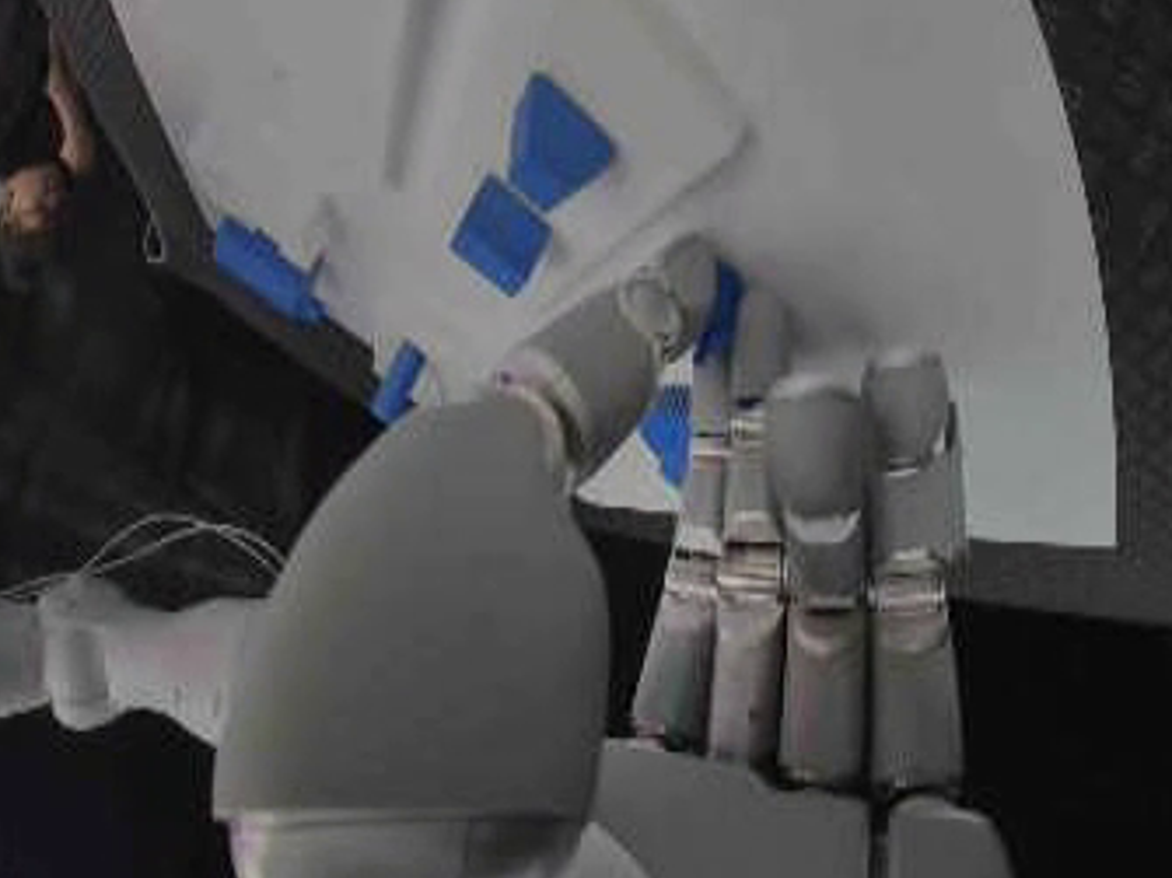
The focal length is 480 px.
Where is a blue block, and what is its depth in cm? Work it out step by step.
Position in the image: (558, 148)
Opposite edges: (514, 113), (583, 183)
Span in the image = √((583 − 514)² + (183 − 113)²) = 98 px
Actual span ≈ 1.8 cm
Depth = focal length × actual span / span in the image = 480 × 1.8 / 98 = 8.8 cm
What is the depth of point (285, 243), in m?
0.201
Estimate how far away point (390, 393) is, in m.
0.238
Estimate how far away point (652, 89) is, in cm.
7.7
